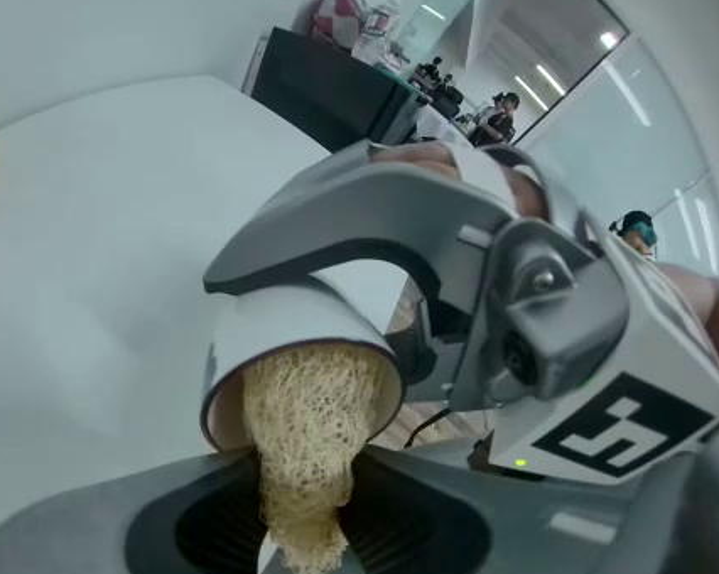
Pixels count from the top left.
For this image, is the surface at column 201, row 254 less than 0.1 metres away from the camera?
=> no
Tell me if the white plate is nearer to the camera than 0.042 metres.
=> I don't see any white plate in this image.
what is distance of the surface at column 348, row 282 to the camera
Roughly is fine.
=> Along the camera's viewing axis, the surface at column 348, row 282 is 0.33 metres out.
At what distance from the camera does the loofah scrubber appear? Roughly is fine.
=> Along the camera's viewing axis, the loofah scrubber is 0.06 metres out.
